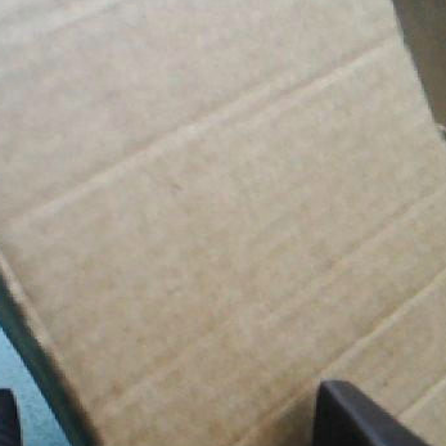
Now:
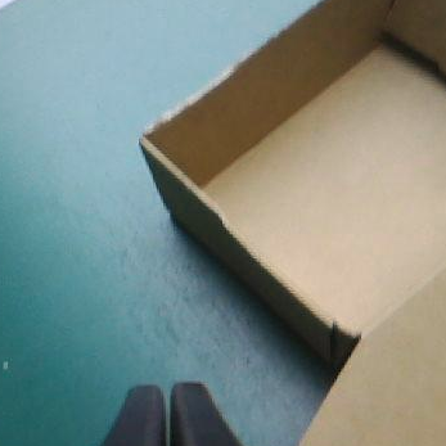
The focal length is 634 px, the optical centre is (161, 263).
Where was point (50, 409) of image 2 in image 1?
out of view
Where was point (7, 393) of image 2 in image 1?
out of view
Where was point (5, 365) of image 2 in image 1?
out of view
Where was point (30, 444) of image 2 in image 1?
out of view
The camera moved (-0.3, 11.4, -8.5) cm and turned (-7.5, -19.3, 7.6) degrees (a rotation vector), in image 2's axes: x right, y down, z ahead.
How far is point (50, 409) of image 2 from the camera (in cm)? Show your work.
Same point in image 1: out of view, so can't triangulate
Depth by eye ≈ 39.9 cm
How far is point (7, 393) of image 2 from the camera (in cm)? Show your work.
Same point in image 1: out of view, so can't triangulate
Depth by eye ≈ 40.7 cm
